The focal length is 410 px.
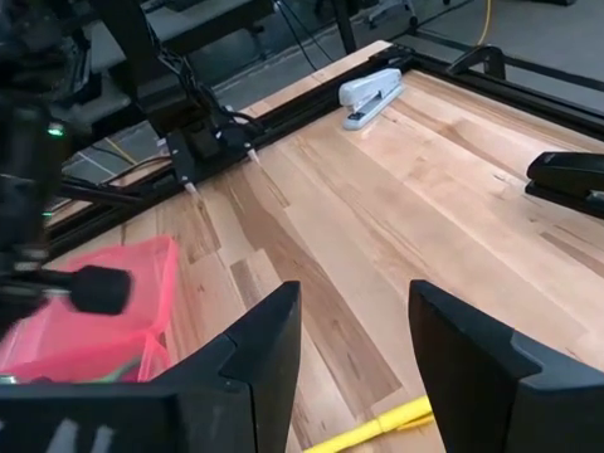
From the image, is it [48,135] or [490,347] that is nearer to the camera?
[490,347]

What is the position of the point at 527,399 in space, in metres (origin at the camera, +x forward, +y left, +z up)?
(0.055, -0.031, -0.024)

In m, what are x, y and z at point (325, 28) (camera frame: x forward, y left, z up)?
(3.491, -0.203, 1.705)

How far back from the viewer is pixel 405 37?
3200 millimetres

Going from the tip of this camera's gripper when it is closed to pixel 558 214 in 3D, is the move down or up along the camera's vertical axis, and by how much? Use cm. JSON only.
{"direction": "up", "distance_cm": 3.0}

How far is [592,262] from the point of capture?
1.056 ft

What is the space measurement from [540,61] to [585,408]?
107.47 inches

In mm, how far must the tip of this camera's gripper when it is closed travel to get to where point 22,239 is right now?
200

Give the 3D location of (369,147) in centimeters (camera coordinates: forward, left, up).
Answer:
(55.7, -9.3, 10.8)

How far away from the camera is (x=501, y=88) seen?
529 millimetres

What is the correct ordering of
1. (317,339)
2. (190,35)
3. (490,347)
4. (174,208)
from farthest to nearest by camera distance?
1. (190,35)
2. (174,208)
3. (317,339)
4. (490,347)

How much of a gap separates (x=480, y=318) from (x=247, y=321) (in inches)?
1.82

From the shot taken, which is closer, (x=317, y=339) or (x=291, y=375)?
(x=291, y=375)

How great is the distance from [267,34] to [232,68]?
0.405 meters

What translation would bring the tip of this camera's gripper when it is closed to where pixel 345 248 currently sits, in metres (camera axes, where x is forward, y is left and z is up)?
(0.323, -0.031, -0.005)

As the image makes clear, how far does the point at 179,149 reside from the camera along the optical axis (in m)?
0.685

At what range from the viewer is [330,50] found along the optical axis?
3.303 meters

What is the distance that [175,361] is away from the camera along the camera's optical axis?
1.313 ft

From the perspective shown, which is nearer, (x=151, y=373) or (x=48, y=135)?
(x=48, y=135)

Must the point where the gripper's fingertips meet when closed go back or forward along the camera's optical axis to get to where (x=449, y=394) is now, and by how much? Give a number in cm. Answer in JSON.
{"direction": "back", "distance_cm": 2.9}

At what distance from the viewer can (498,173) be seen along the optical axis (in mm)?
434

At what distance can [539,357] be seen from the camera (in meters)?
0.064

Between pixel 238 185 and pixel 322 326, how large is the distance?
11.75 inches

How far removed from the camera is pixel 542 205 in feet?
1.249

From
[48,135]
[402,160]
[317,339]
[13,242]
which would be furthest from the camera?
[402,160]

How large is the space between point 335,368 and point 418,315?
25.7cm

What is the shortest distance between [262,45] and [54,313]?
3335mm
